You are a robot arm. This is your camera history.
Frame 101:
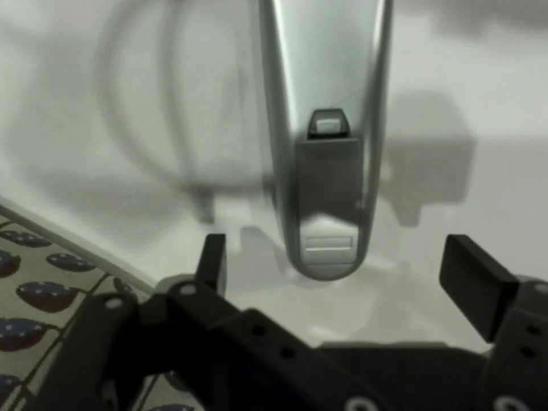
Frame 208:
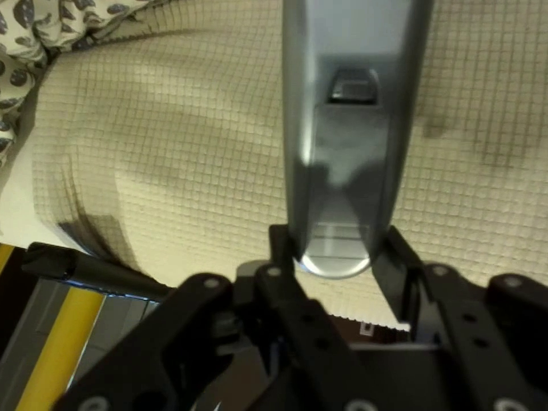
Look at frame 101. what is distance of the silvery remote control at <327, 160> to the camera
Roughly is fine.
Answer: The z-distance from the camera to the silvery remote control at <327, 160> is 161mm.
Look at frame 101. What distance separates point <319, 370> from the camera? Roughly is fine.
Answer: Along the camera's viewing axis, point <319, 370> is 78mm out.
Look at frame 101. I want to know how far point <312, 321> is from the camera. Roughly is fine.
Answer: The range from the camera to point <312, 321> is 214mm.
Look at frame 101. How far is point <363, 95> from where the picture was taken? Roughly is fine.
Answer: The depth of point <363, 95> is 161mm.
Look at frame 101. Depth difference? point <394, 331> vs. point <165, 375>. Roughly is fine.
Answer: Measured from the camera, point <394, 331> sits behind point <165, 375> by 54mm.
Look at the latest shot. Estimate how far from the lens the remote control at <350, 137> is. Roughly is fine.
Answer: The remote control at <350, 137> appears at a camera distance of 125mm.
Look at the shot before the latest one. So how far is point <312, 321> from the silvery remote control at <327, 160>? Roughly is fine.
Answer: A string stretched from point <312, 321> to the silvery remote control at <327, 160> would measure 93mm.
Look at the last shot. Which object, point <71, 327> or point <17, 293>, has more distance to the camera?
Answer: Given point <71, 327> and point <17, 293>, the farther one from the lens is point <17, 293>.
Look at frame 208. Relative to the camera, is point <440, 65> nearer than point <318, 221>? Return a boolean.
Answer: false
